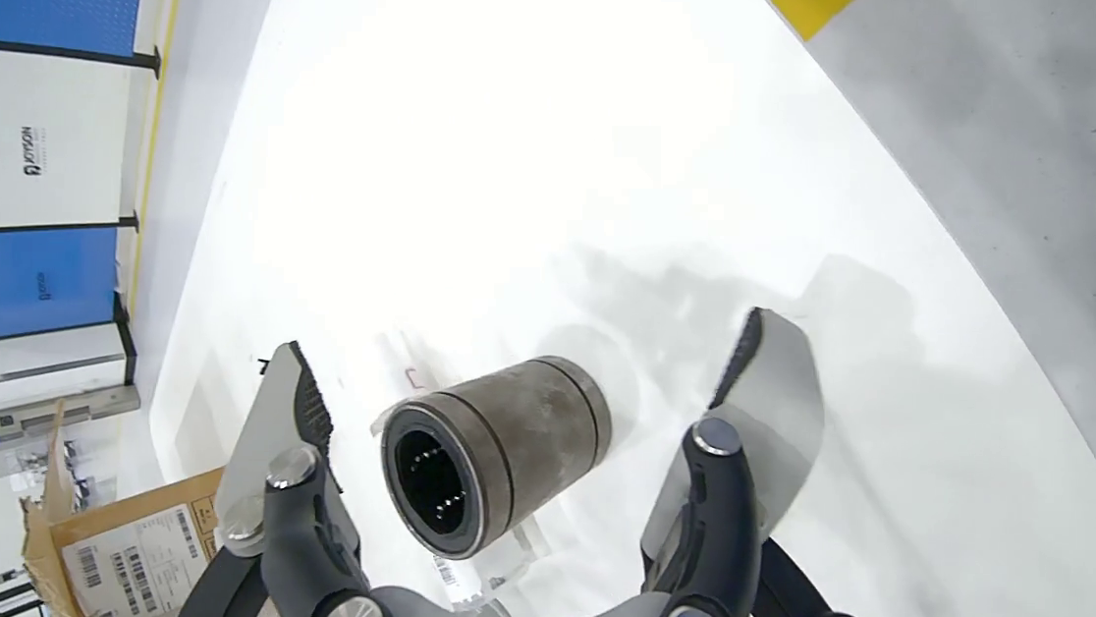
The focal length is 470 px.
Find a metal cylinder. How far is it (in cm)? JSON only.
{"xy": [476, 454], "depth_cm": 13.8}
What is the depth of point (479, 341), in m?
0.224
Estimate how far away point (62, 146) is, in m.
2.754
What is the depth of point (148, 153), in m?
2.965
